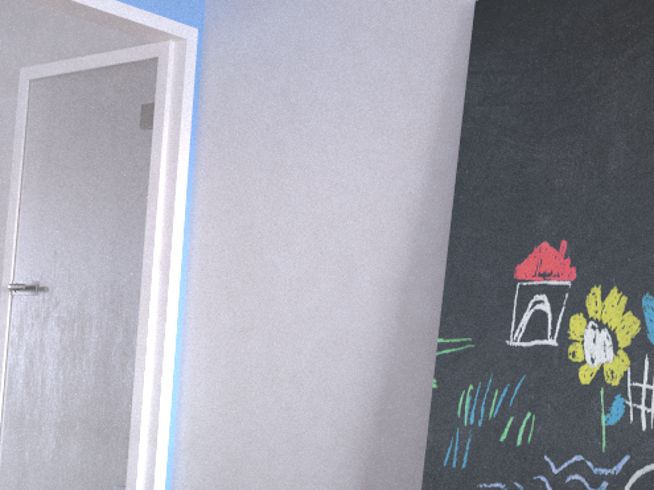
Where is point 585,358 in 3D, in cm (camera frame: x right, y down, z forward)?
(70, 31, 323)

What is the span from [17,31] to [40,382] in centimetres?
176

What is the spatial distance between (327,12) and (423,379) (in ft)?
4.51

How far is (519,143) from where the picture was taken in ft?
11.6

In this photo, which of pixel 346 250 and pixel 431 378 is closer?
pixel 431 378

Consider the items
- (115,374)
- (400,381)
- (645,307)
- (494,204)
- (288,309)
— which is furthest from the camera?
(115,374)

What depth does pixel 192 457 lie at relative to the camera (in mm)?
4371

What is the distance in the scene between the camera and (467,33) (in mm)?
3799

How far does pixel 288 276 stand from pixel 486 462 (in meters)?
1.12

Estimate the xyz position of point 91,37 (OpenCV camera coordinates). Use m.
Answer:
(-1.04, -0.91, 5.10)

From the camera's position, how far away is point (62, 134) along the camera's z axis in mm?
4906

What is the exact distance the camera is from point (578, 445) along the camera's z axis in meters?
3.19

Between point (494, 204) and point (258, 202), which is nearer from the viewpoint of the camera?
point (494, 204)

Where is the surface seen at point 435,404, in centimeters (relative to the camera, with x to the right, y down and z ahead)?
(32, 48, 351)

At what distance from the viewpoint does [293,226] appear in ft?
13.7

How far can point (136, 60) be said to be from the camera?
467 cm

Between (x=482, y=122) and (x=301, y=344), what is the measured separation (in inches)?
40.2

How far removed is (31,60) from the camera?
5.39 meters

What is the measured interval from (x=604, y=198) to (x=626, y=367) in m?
0.48

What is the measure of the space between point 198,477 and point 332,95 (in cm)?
149

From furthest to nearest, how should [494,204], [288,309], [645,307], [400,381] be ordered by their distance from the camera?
[288,309], [400,381], [494,204], [645,307]

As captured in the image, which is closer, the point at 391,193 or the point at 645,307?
the point at 645,307

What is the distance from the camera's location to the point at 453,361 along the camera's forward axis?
3500 millimetres
